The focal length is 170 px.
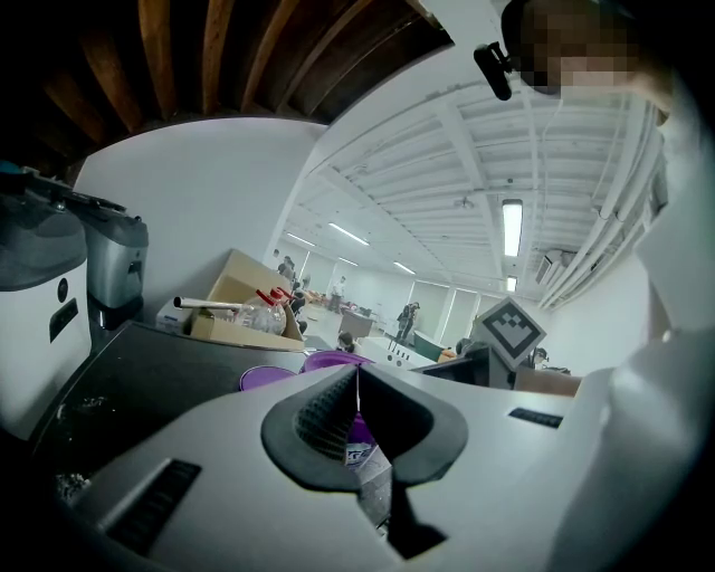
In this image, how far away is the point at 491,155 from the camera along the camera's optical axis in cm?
103.9

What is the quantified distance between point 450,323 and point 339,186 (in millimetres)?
4314

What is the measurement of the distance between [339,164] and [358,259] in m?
3.258

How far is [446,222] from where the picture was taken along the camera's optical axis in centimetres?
250.0

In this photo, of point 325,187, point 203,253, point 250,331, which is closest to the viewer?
point 250,331

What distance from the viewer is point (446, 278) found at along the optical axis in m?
4.410

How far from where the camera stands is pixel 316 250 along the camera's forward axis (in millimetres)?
5038

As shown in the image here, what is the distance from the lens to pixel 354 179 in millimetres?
2216

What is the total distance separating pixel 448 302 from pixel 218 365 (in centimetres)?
488.2

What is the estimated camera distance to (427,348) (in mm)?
4428

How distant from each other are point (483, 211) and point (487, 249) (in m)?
1.602

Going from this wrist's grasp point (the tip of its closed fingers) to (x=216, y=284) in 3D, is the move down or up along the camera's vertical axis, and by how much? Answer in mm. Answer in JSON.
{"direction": "up", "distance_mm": 39}

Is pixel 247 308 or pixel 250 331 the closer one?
pixel 250 331

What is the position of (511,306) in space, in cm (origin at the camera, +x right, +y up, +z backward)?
(17.3, -2.8, -14.6)

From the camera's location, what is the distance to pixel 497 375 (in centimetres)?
11.3

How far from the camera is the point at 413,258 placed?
455.9 centimetres

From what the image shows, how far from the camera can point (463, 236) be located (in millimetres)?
2661

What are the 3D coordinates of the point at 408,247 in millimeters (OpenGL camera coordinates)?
(1336, 854, -4042)

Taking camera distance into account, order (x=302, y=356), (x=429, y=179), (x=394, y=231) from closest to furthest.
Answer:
(x=302, y=356) → (x=429, y=179) → (x=394, y=231)

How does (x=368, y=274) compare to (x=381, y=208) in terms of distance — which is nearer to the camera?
(x=381, y=208)

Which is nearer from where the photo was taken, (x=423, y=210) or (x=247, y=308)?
(x=247, y=308)

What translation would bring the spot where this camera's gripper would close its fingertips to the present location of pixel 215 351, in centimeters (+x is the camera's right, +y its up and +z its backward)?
(-38.6, -13.6, -25.2)

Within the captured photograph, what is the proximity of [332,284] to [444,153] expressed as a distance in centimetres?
424.3

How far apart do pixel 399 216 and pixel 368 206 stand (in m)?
0.659

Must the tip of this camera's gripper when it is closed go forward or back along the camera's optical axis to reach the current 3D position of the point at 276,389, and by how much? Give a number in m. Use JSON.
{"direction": "back", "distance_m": 0.038}

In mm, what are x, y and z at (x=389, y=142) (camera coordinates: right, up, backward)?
(348, 1397, -1390)

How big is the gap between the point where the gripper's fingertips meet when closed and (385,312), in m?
4.713
